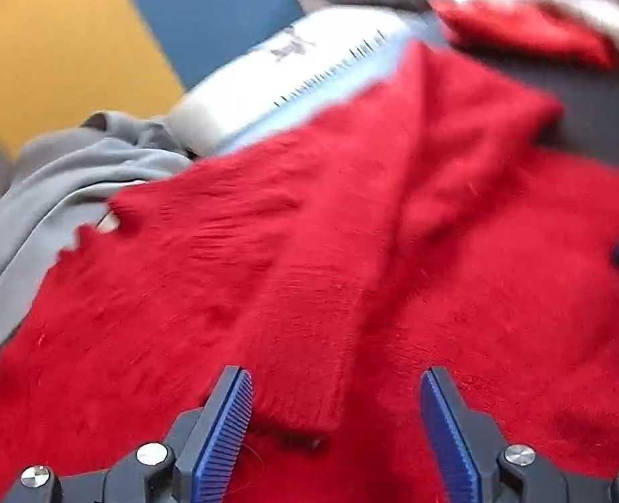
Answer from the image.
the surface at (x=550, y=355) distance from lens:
6 inches.
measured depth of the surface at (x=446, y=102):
10 inches.
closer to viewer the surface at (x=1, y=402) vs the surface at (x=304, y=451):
The surface at (x=304, y=451).
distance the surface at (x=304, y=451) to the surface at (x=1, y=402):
10 inches.
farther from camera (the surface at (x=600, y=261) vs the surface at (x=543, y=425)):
The surface at (x=600, y=261).
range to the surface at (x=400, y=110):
10 inches.
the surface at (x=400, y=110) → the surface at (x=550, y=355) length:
7 inches.
